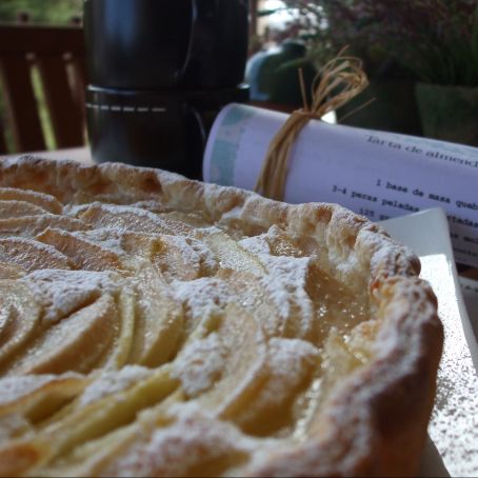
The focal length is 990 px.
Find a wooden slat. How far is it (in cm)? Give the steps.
Pixel: (61, 101)
Edges: (48, 55), (73, 145)
Size in pixels = sqrt((73 - 48)**2 + (145 - 55)**2) = 93 px
True size ~ 16.0 cm
Distance = focal length * true size / size in pixels = 990 * 16.0 / 93 = 170.3 cm
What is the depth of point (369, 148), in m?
0.91
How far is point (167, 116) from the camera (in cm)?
101.1
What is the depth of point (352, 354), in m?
0.67
